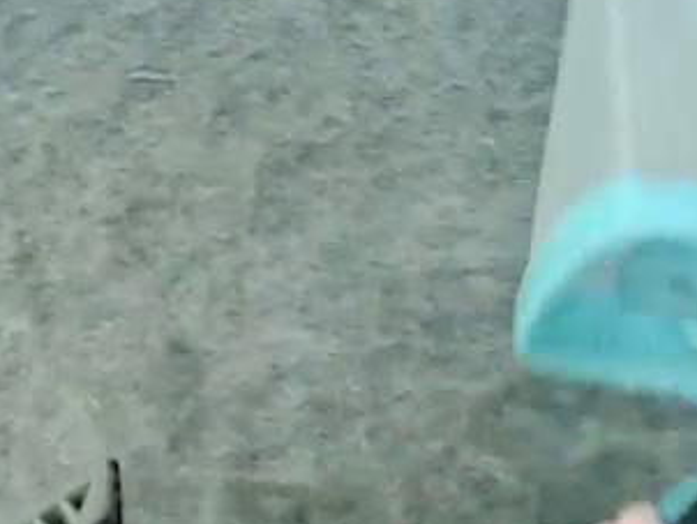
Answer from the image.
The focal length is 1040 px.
**Question:** What's the depth of pixel (162, 165) in this frame?
A. 9.4 in
B. 6.2 in
**Answer:** A. 9.4 in

**Question:** Depth order question: does pixel (301, 201) come after pixel (388, 490) going away from the camera?
A. Yes
B. No
**Answer:** A. Yes

**Question:** Between pixel (197, 416) and pixel (483, 141), how much farther out is the latter?
A. 0.6 in
B. 0.2 in
C. 0.3 in
D. 1.2 in
**Answer:** D. 1.2 in

**Question:** What's the distance from my viewpoint to pixel (333, 234)?
A. 8.8 in
B. 18.2 in
**Answer:** A. 8.8 in

**Question:** Estimate depth: pixel (148, 393).
A. 12.0 in
B. 8.2 in
C. 3.8 in
D. 5.6 in
**Answer:** B. 8.2 in

**Question:** Determine the distance from pixel (301, 201) to pixel (388, 490).
A. 1.3 in
B. 2.7 in
**Answer:** B. 2.7 in

